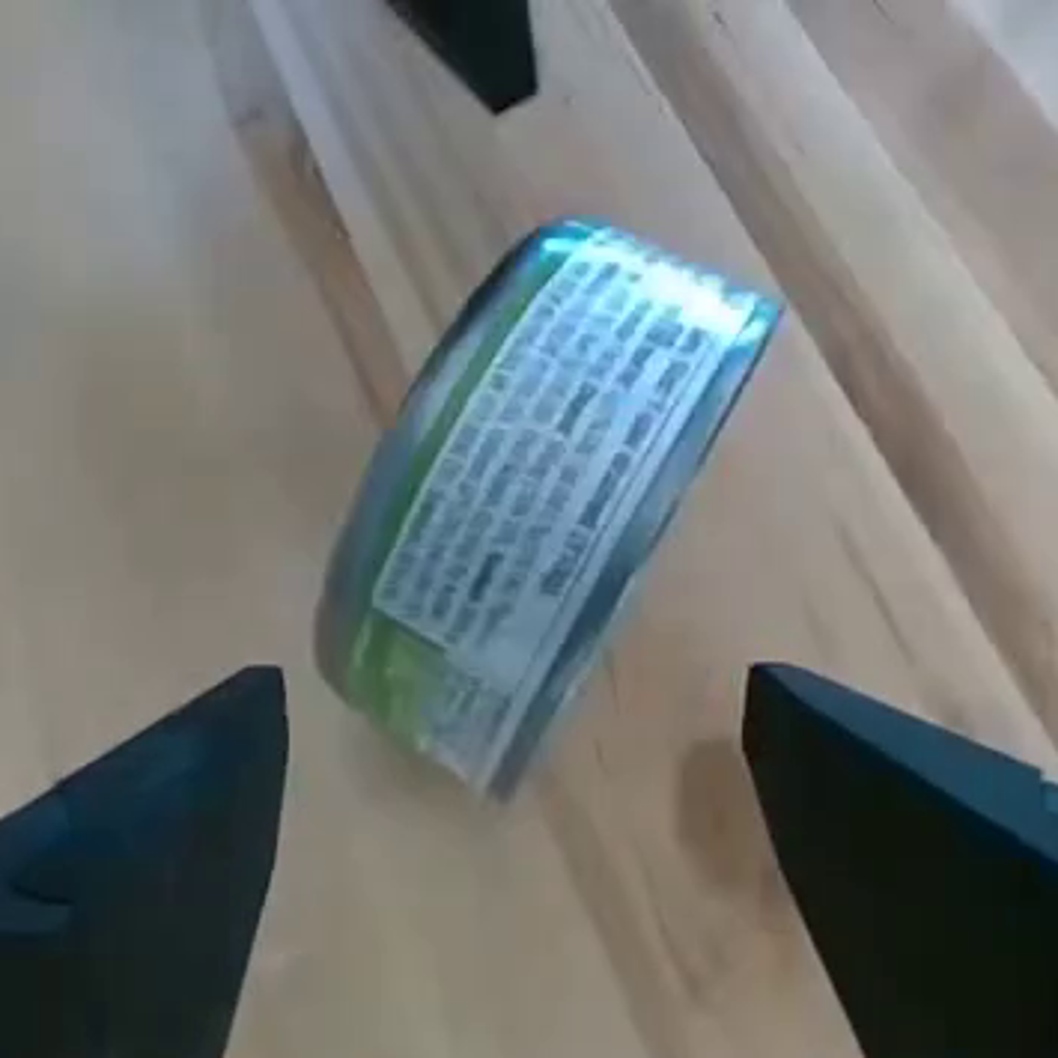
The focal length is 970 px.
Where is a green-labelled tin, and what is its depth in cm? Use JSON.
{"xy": [576, 388], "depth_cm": 11.8}
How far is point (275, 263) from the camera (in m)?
0.220
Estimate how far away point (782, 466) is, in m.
0.204
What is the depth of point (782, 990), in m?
0.168
